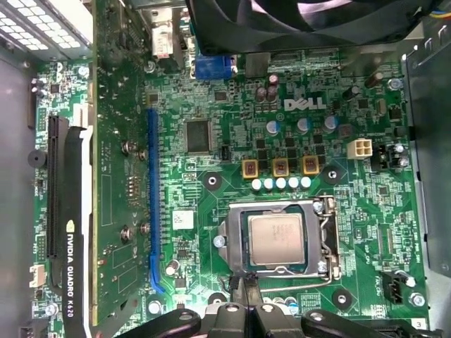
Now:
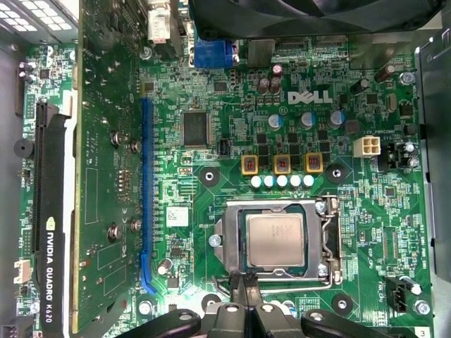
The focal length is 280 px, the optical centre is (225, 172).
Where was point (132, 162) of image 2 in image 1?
[140, 169]
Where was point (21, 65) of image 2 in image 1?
[33, 81]
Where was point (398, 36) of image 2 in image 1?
[383, 47]
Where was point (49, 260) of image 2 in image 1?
[70, 259]
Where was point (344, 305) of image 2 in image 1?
[343, 300]
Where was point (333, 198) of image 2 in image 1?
[330, 198]
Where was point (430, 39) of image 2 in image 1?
[415, 47]
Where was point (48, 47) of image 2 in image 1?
[58, 63]
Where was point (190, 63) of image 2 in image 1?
[191, 75]
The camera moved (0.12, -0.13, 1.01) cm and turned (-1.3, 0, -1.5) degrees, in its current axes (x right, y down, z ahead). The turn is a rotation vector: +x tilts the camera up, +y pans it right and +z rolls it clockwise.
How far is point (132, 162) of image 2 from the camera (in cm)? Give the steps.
Same point in image 1: (140, 169)
Lens distortion: small
Corrected for the turn = (140, 169) rotated by (1.3, 0, 1.5) degrees = (140, 160)
Parallax in x = 140 - 132 = 8 px, too small to triangulate
Depth ≈ 14.4 cm
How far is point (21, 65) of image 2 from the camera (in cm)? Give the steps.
Same point in image 1: (33, 81)
Lens distortion: small
Corrected for the turn = (33, 81) rotated by (1.3, 0, 1.5) degrees = (34, 69)
Parallax in x = 34 - 21 = 13 px
Pixels from centre = 34 - 225 = -191 px
Depth = (focal length * move right - pixels from centre * move ahead) / parallax = (280 * 0.12 - (-191) * 1.01) / 13 = (33.6 - (-192.91)) / 13 = 226.51 / 13 = 17.4 cm
